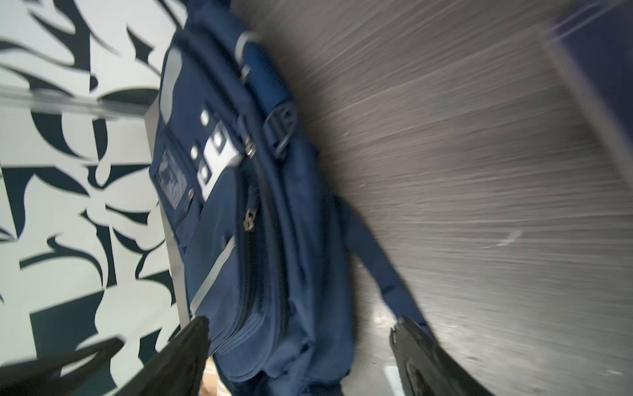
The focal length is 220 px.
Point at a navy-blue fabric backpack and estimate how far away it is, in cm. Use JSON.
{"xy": [267, 234], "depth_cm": 19.5}
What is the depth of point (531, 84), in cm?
12.2
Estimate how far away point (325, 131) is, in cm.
22.0
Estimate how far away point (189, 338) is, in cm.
7.8
